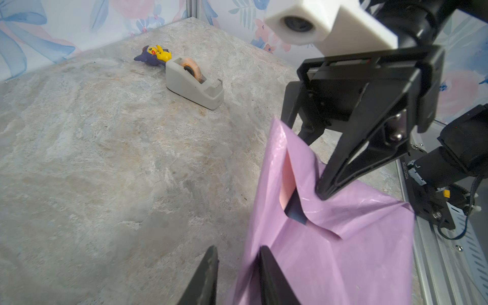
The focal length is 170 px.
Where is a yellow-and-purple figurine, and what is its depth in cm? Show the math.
Location: (156, 55)
Opposite edges: (150, 64), (156, 45)
Apparent size = sqrt((156 - 150)^2 + (64 - 45)^2) = 20 px
Real size: about 4.2 cm
Depth = focal length * real size / apparent size = 170 * 4.2 / 20 = 35.7 cm
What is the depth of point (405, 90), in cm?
10.0
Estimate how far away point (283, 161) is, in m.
0.105
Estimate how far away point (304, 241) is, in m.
0.104
